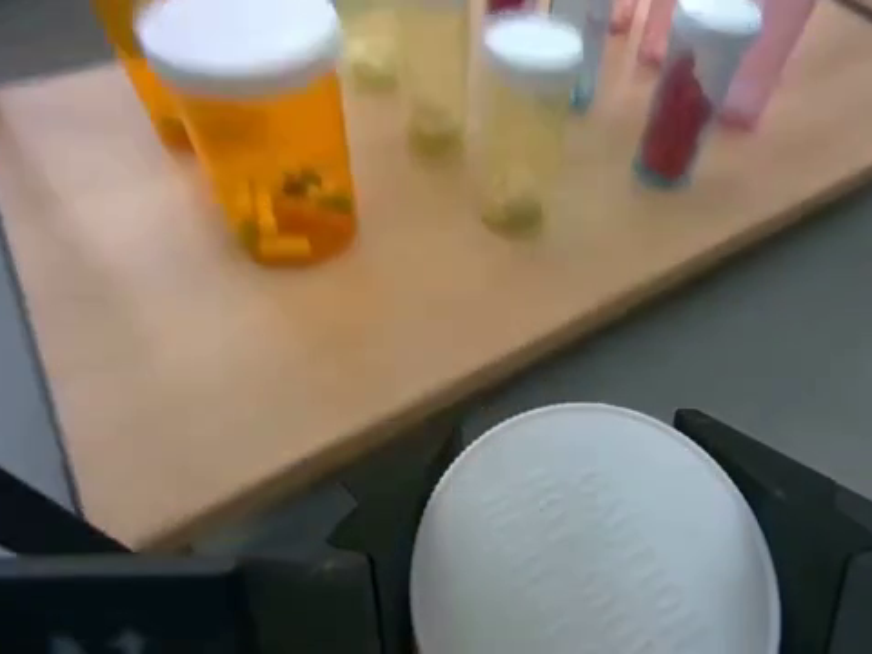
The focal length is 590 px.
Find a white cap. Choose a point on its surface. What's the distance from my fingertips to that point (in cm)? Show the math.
Where the fingertips would meet: at (570, 435), depth ≈ 11.0 cm
White cap: at (533, 44), depth ≈ 21.2 cm
Ahead = object depth − fingertip depth = 21.2 − 11.0 = 10.2 cm
Right of the fingertips ≈ -0.4 cm
Down from the fingertips ≈ -12.3 cm
Straight-line distance = √(ahead² + right² + down²) = √(10.2² + (-0.4)² + (-12.3)²) = 16.0 cm
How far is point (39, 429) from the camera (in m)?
0.22
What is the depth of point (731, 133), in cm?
31.2
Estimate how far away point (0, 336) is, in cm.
23.7
